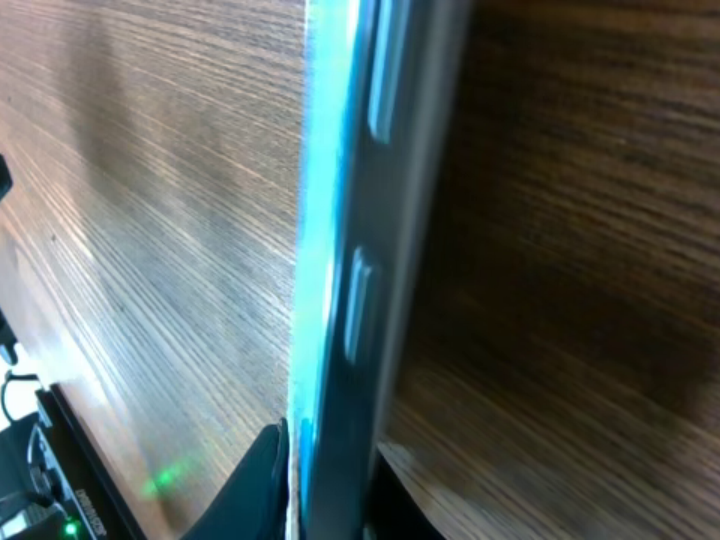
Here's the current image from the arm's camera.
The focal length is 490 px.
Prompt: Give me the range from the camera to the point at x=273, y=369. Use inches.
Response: 5.9

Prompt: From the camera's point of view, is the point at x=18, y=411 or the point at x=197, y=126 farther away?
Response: point at x=18, y=411

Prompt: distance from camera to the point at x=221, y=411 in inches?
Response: 7.2

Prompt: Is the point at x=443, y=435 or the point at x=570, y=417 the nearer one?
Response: point at x=570, y=417

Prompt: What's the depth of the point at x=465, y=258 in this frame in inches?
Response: 3.6

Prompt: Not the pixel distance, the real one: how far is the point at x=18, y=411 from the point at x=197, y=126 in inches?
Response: 117.1

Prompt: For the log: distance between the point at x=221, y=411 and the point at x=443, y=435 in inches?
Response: 4.2

